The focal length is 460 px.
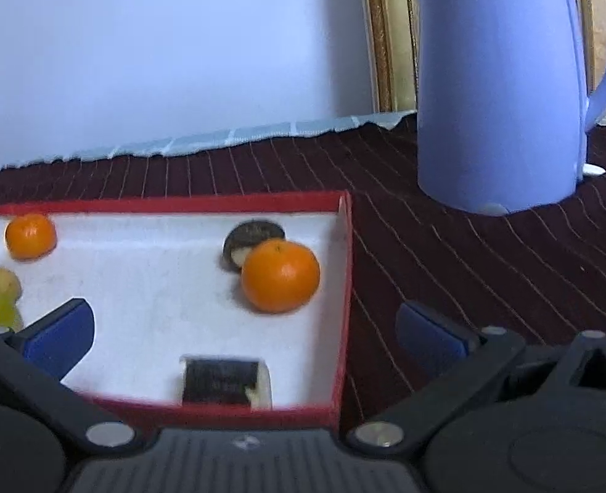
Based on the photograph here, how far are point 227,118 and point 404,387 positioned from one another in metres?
0.782

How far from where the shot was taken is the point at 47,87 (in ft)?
2.844

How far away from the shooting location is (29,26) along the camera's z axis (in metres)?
0.801

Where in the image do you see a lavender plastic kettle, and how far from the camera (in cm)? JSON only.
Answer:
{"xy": [500, 63], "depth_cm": 29.1}

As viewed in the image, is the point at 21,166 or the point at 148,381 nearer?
the point at 148,381

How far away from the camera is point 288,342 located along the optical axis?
23.1 cm

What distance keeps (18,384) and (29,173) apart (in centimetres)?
61.8

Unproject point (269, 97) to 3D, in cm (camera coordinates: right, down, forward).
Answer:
(-6.3, -28.8, 85.6)

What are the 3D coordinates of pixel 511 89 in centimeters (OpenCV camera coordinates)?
(15.5, -10.8, 29.6)

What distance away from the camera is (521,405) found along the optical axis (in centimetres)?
6.5

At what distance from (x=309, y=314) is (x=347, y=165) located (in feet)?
0.810

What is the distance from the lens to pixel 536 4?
27.0 centimetres

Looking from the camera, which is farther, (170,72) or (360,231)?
(170,72)

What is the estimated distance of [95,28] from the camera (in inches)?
31.59

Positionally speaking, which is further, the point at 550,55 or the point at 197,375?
the point at 550,55

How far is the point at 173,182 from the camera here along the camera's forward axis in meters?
0.465

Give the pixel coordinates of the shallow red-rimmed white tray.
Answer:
(340, 292)

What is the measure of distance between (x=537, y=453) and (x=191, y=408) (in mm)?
128

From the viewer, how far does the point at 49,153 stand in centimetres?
94.3
